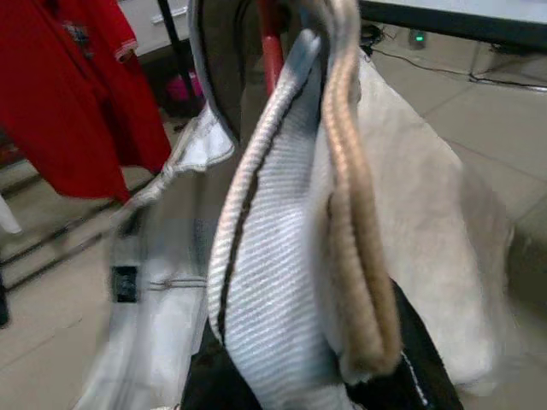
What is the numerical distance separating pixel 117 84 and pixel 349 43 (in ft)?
3.352

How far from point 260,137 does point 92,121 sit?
1.025 m

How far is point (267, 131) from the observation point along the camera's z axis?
6.2cm

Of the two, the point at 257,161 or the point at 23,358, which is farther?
the point at 23,358

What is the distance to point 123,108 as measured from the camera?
3.198 feet

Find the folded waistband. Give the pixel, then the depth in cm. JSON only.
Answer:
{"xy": [291, 256], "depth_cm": 6.0}

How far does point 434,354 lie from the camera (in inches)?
2.66

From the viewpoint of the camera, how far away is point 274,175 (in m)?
0.062

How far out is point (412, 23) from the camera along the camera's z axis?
0.346 m

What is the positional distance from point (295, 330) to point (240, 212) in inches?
0.86

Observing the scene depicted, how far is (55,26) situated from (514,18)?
94.0 centimetres

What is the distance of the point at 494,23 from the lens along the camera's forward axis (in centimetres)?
28.0

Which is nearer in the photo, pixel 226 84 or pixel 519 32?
pixel 226 84

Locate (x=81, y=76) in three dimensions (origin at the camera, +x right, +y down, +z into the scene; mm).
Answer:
(-491, -327, 882)

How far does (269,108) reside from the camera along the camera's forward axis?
0.063 metres

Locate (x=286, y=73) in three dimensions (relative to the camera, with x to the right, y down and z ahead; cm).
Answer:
(0.3, -2.5, 6.7)

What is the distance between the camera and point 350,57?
0.202ft

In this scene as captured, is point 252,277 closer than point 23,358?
Yes
